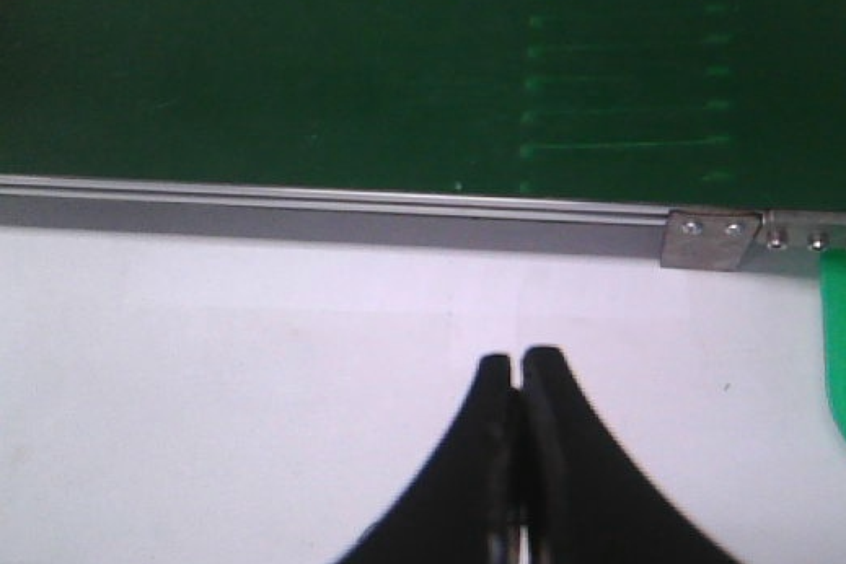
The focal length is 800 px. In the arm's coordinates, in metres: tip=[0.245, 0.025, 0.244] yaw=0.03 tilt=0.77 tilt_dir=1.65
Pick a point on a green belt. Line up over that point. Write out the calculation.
Green belt: pixel (325, 35)
Where the gripper would land: (563, 501)
Gap right in the picture ≈ -0.091 m
Gap up in the picture ≈ 0.181 m
Picture right, in the arm's axes = (cos(yaw), sin(yaw)) = (cos(0.03), sin(0.03)) = (1.000, 0.030)
Picture up, in the arm's axes = (-sin(yaw), cos(yaw)) = (-0.030, 1.000)
Move = gap right × picture right + gap up × picture up = -0.091 × (1.000, 0.030) + 0.181 × (-0.030, 1.000) = (-0.096, 0.178) m
New position = tip + move = (0.245, 0.025) + (-0.096, 0.178) = (0.149, 0.203) m
Distance to move = √((-0.096)² + 0.178²) = 0.202 m
Lined up before the move (within 0.02 m)? 0.202 ≥ 0.02, so no
